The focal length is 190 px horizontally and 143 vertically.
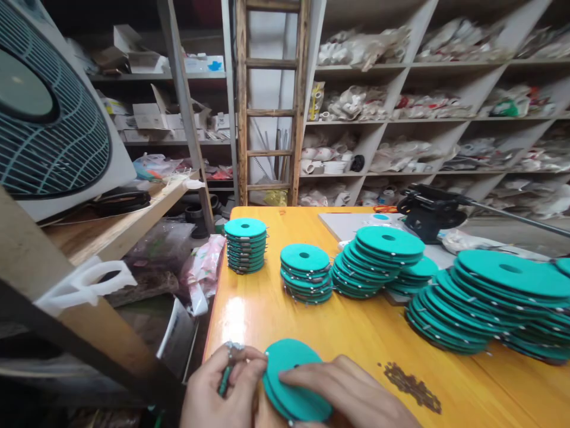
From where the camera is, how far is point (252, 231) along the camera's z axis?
341 millimetres

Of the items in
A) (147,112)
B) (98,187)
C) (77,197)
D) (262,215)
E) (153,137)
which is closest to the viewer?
(77,197)

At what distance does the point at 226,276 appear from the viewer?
0.374 meters

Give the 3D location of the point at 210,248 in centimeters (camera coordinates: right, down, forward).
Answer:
(-19.3, 11.9, 46.7)

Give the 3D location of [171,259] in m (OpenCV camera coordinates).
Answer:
(-0.313, 0.168, 0.476)

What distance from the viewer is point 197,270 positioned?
393 millimetres

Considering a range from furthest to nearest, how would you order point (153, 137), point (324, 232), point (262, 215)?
point (153, 137)
point (262, 215)
point (324, 232)

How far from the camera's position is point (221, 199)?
4.656 ft

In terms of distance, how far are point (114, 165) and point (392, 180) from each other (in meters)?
2.116

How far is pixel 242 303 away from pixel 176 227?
43.2 cm

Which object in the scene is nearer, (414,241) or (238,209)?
(414,241)

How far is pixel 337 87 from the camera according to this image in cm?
142.5

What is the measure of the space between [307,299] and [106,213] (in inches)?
14.11

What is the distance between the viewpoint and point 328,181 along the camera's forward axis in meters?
1.743

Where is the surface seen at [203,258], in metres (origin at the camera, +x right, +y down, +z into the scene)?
(-0.196, 0.145, 0.432)

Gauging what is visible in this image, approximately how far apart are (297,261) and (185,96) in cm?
48.1

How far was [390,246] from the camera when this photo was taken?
0.287m

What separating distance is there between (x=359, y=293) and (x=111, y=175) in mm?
481

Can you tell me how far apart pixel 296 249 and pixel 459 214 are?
38.4 cm

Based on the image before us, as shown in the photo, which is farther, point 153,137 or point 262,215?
point 153,137

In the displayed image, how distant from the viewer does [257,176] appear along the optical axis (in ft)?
4.904

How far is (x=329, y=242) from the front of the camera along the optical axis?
0.536 m
